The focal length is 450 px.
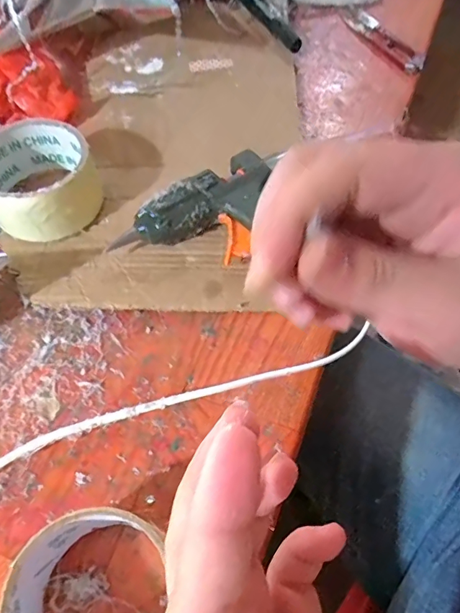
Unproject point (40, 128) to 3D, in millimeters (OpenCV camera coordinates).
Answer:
(-145, -133, 370)

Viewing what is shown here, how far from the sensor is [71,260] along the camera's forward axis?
0.345 m

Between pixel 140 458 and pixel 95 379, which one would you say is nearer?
pixel 140 458

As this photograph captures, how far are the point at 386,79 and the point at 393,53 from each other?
35 millimetres

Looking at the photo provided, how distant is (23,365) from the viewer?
30.7 cm

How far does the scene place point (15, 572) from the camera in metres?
0.202

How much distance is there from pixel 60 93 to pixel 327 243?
38.0 cm

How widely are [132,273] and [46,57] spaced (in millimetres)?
242

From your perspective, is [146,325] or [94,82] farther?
[94,82]

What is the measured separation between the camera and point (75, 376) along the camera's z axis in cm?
30.3

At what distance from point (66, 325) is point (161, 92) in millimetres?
244

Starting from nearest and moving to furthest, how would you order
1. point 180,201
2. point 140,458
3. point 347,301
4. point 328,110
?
point 347,301 < point 140,458 < point 180,201 < point 328,110

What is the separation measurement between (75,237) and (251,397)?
186 mm

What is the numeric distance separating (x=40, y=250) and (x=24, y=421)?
0.438ft

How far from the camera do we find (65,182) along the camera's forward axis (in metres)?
0.327

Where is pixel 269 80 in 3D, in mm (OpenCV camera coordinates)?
(38, -208, 452)

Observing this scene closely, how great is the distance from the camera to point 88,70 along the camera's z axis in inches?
18.48

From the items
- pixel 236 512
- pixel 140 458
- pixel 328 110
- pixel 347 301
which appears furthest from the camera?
pixel 328 110

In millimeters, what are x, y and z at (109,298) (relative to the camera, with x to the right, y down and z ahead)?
(-85, -4, 325)

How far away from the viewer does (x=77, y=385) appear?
29.9 cm

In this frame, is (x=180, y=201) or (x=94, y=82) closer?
(x=180, y=201)

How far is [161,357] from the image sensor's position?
1.009 ft

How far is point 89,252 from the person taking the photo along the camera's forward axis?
1.147 ft
